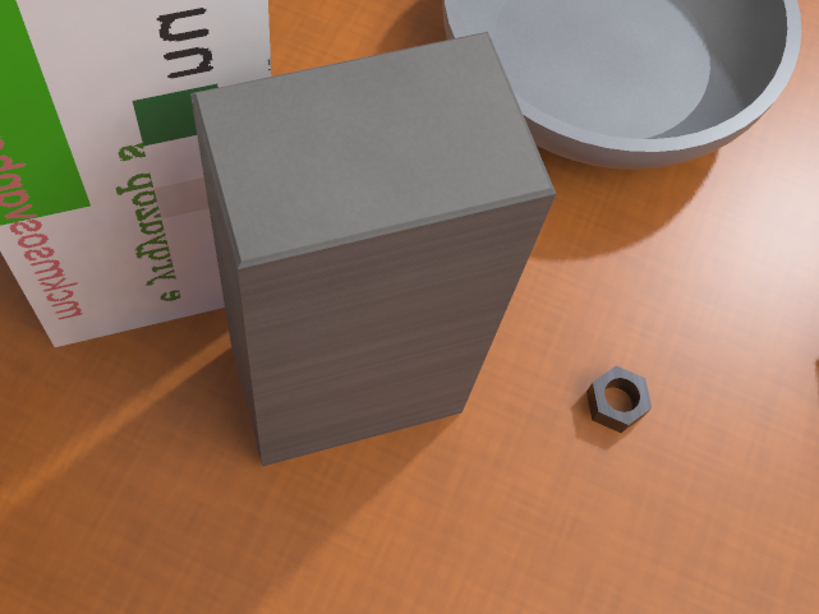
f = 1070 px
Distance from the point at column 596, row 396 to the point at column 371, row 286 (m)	0.100
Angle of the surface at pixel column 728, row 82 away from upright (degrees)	52
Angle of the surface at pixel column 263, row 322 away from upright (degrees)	0
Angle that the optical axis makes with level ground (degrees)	66
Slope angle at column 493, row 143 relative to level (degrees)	0
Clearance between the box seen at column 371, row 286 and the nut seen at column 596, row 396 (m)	0.031
